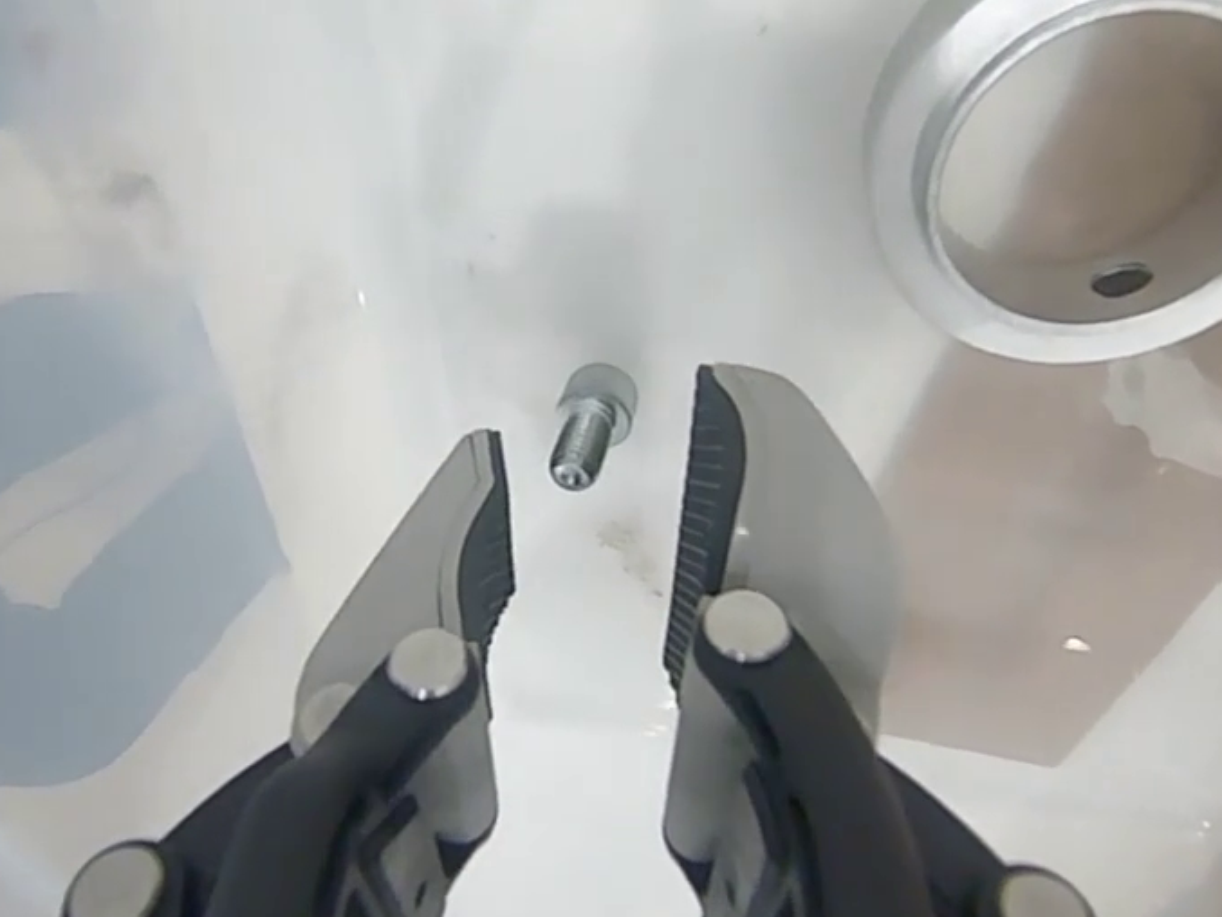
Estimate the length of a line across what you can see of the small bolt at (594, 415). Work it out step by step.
Physical size ≈ 2.2 cm
Edge pixels: (576, 491), (608, 363)
Size in pixels = √((608 - 576)² + (491 - 363)²) = 132 px
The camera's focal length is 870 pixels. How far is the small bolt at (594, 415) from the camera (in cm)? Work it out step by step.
Distance from the camera = focal length · physical size / size in pixels = 870 · 2.2 / 132 = 14.5 cm
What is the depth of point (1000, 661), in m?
0.173
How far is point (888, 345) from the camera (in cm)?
13.0
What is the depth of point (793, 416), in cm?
10.9
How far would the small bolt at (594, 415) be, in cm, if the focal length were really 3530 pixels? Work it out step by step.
Distance from the camera = focal length · physical size / size in pixels = 3530 · 2.2 / 132 = 58.8 cm
